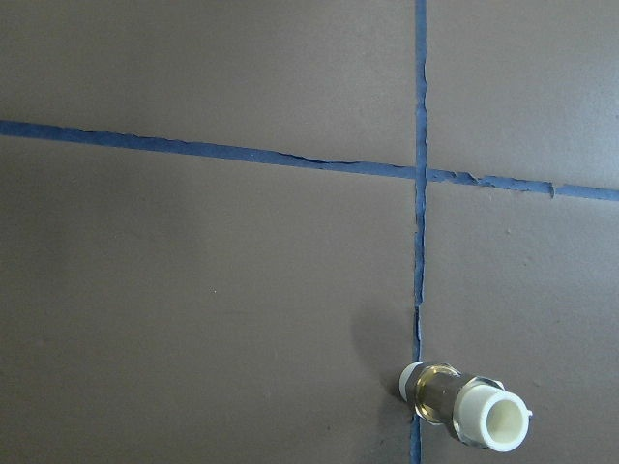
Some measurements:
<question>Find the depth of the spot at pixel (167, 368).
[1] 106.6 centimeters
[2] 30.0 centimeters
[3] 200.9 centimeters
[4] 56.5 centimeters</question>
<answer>2</answer>
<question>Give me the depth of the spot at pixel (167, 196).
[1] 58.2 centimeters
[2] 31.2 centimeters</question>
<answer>2</answer>
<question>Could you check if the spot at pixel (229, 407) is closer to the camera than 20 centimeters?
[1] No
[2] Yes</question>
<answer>1</answer>
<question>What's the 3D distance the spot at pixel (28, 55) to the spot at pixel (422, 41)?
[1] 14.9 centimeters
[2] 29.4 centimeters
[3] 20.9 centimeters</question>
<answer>2</answer>
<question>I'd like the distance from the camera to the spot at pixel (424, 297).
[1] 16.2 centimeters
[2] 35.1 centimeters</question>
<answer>2</answer>
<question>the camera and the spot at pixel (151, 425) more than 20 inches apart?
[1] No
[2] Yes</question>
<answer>1</answer>
